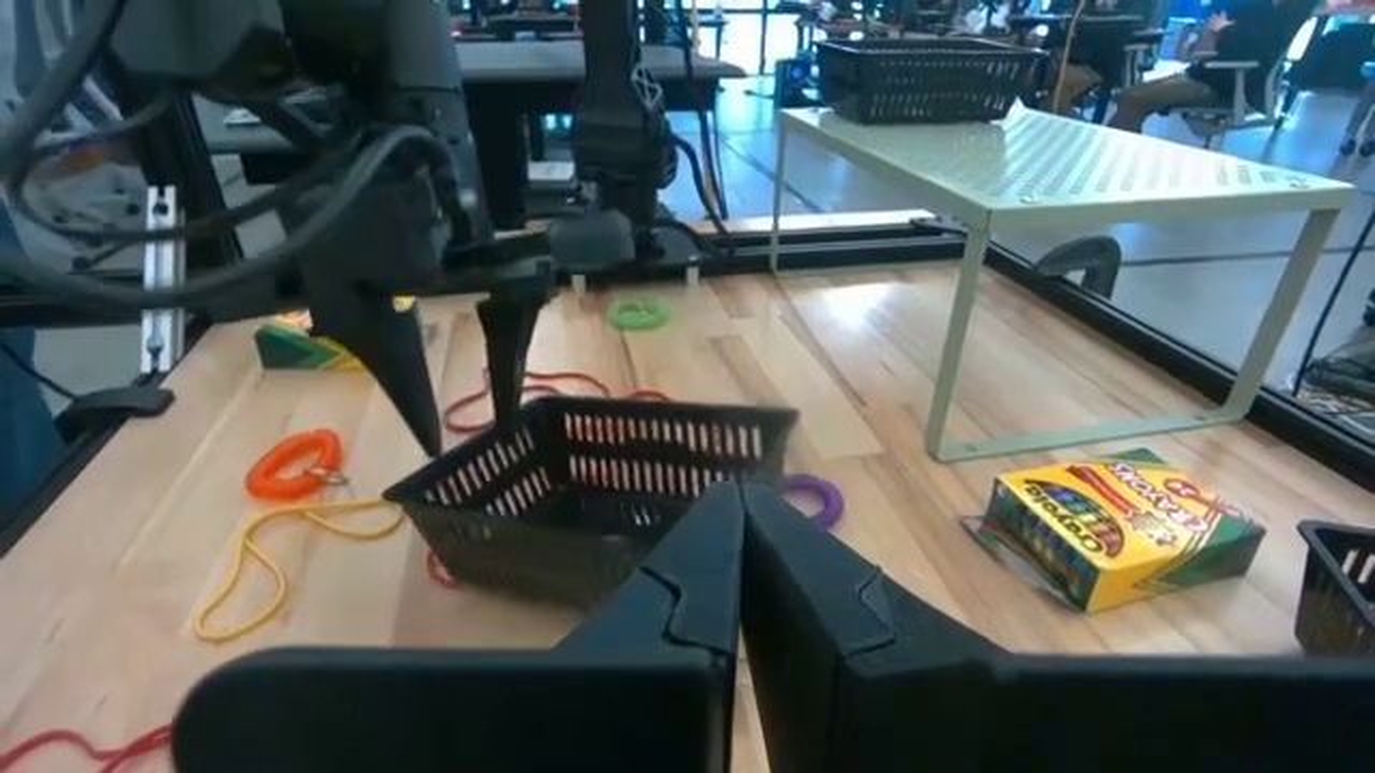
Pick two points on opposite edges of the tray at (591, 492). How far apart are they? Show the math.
Real size ≈ 14.9 cm
Opposite edges: (450, 572), (720, 403)
Size in the image = √((720 − 450)² + (572 − 403)²) = 319 px
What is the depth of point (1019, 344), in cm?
55.7
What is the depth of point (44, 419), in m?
0.458
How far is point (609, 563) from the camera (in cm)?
28.0
